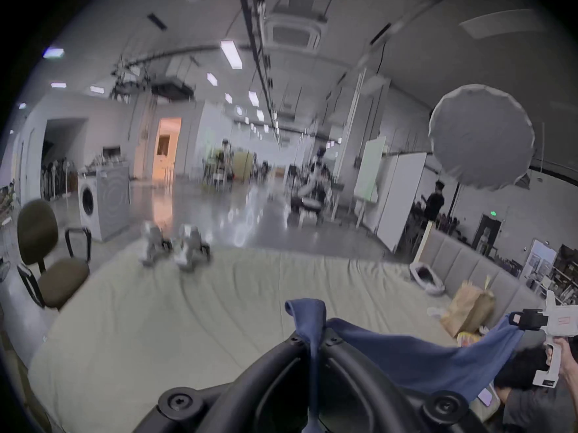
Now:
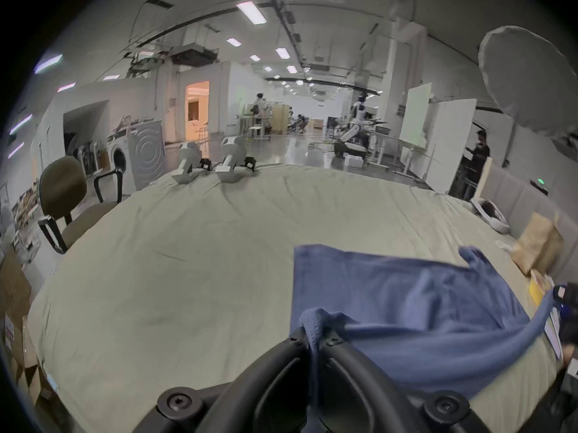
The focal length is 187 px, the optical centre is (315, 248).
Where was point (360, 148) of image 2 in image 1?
[315, 203]
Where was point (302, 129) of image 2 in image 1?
[264, 177]
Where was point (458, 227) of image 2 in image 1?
[386, 307]
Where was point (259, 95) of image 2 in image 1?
[225, 142]
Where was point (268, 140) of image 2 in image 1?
[230, 189]
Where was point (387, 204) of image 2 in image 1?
[319, 295]
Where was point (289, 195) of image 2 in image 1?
[235, 294]
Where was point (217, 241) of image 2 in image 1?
[182, 345]
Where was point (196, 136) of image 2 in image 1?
[162, 173]
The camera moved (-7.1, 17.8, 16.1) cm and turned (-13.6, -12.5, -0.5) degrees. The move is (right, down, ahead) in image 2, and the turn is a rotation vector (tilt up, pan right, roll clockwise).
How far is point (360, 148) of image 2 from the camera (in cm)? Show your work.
Same point in image 1: (315, 203)
Lens distortion: too large to triangulate
Depth by eye ~ 347.5 cm
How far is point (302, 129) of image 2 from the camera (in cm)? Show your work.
Same point in image 1: (264, 177)
Lens distortion: too large to triangulate
Depth by eye ~ 572.3 cm
